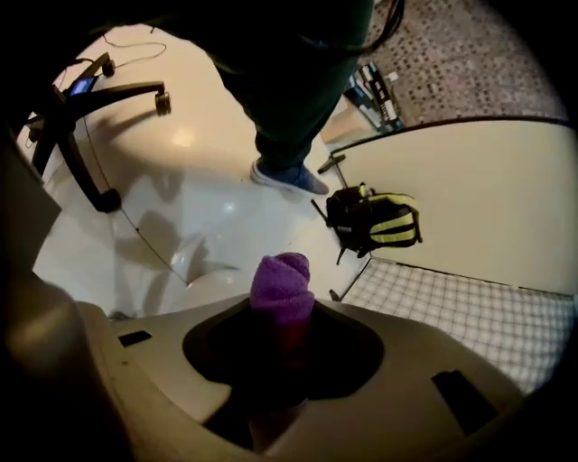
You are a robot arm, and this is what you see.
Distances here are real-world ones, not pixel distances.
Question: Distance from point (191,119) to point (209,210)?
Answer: 32.5 centimeters

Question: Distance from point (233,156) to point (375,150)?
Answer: 58.6 centimeters

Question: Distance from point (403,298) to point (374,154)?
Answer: 81.1 centimeters

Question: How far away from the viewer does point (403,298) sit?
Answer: 61.0 centimeters

